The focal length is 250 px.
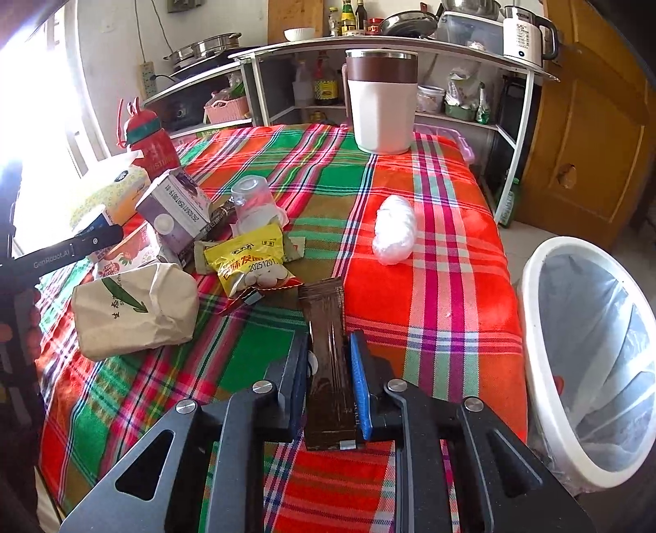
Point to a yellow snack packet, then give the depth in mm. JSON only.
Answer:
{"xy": [250, 258], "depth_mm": 139}

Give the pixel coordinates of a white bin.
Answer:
(591, 361)

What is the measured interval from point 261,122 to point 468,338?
3.496 feet

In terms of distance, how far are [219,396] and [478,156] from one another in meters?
1.428

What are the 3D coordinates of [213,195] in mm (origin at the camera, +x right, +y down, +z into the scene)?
(-127, -91, 254)

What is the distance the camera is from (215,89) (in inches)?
34.28

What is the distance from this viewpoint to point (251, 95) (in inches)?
30.54

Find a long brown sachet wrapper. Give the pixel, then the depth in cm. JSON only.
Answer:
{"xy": [324, 304], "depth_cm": 13.2}

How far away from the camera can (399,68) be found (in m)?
0.195

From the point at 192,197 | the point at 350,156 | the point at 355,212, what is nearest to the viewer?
the point at 192,197

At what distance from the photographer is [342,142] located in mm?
315

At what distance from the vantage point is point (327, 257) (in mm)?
172

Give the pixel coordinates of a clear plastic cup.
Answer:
[254, 201]

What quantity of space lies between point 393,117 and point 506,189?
0.838m

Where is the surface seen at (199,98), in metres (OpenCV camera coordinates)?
(-0.633, -0.887, 0.912)

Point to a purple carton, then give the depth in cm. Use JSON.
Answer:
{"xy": [176, 209], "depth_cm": 15.1}

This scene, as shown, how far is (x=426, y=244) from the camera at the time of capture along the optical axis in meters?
0.171

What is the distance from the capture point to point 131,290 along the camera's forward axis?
0.119 m

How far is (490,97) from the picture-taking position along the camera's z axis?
75.3 cm

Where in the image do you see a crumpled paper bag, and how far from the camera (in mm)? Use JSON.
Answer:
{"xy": [135, 312], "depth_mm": 119}

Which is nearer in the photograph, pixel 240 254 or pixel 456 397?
pixel 456 397

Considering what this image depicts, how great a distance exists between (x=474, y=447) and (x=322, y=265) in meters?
0.137
